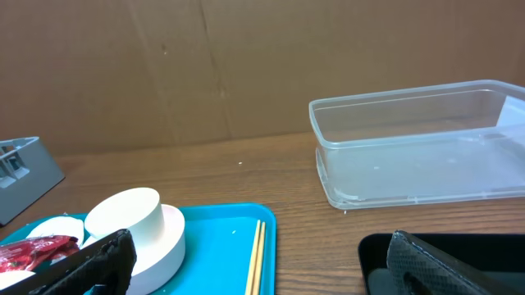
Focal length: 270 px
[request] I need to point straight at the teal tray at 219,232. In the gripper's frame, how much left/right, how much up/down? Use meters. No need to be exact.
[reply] left: 0.06 meters, then down: 0.19 meters
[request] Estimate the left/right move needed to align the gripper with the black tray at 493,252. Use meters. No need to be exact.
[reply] right: 0.22 meters
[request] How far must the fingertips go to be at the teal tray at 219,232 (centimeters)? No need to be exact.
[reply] 29 centimeters
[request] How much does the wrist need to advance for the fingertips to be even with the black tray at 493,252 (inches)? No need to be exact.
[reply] 4 inches
